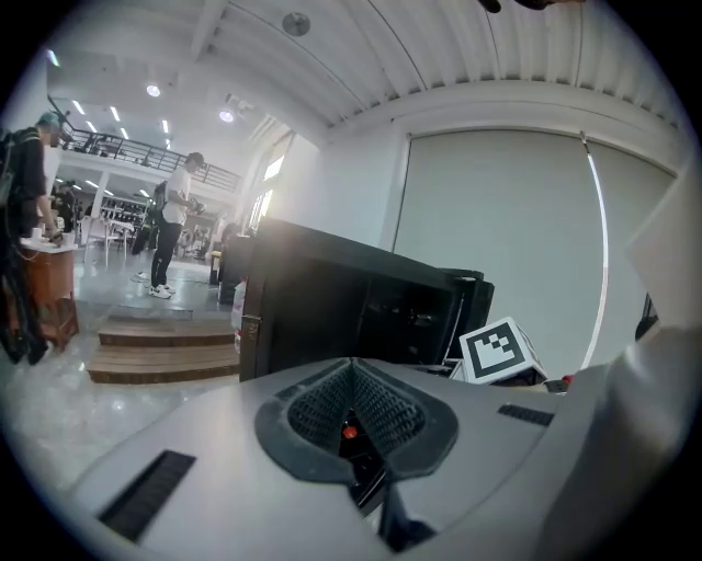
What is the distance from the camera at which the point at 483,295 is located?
1.019 ft

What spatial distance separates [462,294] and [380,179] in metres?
1.736

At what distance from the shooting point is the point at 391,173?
1.594 meters

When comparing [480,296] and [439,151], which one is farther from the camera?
[439,151]

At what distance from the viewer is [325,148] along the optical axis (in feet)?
7.898

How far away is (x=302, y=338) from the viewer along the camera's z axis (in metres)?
0.556

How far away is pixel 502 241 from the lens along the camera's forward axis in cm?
111.0

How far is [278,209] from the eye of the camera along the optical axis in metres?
3.108

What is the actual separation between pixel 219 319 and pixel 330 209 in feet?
6.667

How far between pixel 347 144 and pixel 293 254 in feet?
8.893

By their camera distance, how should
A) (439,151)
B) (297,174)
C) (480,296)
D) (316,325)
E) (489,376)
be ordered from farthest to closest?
1. (297,174)
2. (439,151)
3. (316,325)
4. (480,296)
5. (489,376)

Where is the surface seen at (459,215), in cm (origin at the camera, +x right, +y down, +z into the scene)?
(99.8, -58.8, 135.7)

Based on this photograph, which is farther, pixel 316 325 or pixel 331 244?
pixel 316 325

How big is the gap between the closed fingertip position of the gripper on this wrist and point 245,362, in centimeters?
19.0

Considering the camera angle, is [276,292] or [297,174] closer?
[276,292]

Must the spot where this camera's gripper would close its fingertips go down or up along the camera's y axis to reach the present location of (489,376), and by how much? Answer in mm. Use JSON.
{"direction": "down", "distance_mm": 44}

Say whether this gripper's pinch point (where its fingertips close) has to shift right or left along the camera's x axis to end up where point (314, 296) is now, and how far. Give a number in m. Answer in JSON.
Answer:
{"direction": "left", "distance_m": 0.139}

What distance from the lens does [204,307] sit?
1.861 metres

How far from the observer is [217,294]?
244.8 centimetres

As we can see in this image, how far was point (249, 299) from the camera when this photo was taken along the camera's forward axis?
0.620ft

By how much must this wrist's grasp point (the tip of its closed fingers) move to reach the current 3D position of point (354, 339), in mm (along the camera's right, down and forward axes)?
(0, 191, 525)

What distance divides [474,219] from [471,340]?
5.193ft

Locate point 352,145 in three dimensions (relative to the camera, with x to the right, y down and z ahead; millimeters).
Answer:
(-3, -1896, 2006)

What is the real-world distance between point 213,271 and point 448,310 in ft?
13.375

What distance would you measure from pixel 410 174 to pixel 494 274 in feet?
4.555

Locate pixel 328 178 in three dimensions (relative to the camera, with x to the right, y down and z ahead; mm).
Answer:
(-358, -1467, 2217)

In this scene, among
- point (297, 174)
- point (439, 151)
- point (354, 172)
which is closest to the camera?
point (439, 151)
